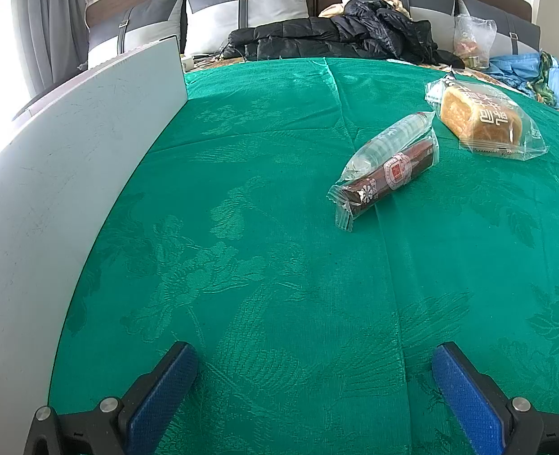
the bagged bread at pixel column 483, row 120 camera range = 0.186 meters.
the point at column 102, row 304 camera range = 0.135 meters.
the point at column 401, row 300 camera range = 0.119 meters.
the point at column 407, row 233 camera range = 0.148 meters.
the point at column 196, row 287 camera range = 0.137 meters.
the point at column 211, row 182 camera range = 0.198 meters.
